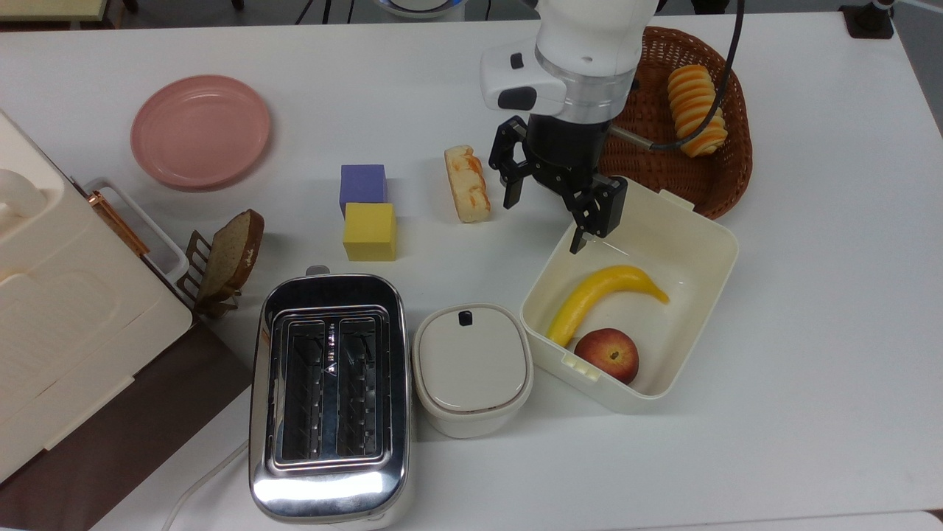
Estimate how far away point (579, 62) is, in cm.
51.5
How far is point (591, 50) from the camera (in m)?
0.507
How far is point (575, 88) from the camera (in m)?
0.532
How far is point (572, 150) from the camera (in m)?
0.587
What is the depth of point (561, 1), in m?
0.491
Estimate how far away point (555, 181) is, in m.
0.635
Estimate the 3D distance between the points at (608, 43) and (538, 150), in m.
0.127
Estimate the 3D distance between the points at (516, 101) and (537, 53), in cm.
4.3
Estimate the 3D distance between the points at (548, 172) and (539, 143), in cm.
5.6
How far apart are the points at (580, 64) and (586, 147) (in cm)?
9.0
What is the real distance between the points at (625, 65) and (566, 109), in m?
0.058
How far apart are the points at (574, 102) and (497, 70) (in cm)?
6.9
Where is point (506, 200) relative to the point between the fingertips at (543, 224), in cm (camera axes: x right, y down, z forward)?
-4.0, -2.7, 0.3
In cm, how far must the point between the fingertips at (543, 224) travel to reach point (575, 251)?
5.0
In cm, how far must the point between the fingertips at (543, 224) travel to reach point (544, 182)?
6.6
